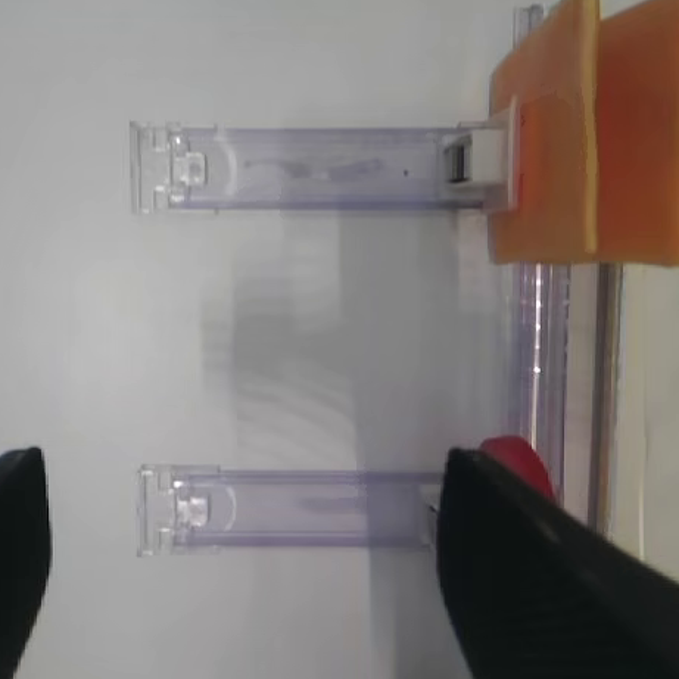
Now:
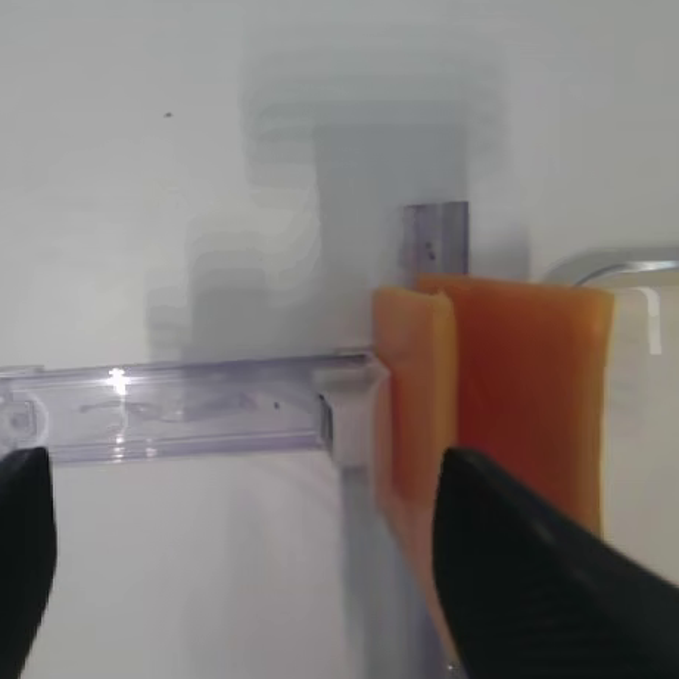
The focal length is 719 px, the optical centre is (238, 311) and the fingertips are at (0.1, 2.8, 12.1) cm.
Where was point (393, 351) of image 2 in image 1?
[522, 91]
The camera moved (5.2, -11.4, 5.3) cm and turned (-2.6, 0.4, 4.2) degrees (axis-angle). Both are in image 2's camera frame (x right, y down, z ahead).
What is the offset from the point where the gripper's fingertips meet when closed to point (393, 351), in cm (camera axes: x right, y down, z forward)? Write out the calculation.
In image 1: (522, 91)
Lens distortion: small
Corrected for the turn = (522, 91) rotated by (2.6, -0.4, -4.2) degrees = (502, 35)
Parallax in y = 35 − 351 = -316 px
Pixels from centre = 35 − 311 = -276 px
Depth = (focal length × move down − pixels from centre × move ahead) / parallax = (719 × (-11.4) − (-276) × 5.3) / (-316) = (-8196.6 − (-1462.8)) / (-316) = -6733.8 / (-316) = 21.3 cm
Right of the camera = (x − centre x) × depth / focal length = (393 − 238) × 21.3 / 719 = 4.6 cm
Down from the camera = (y − centre y) × depth / focal length = (351 − 311) × 21.3 / 719 = 1.2 cm
Offset = (right, down, depth) − fingertips = (4.6, 1.2, 21.3) − (0.1, 2.8, 12.1) = (4.5, -1.6, 9.2) cm
Would closing now pinch that exact spot? no
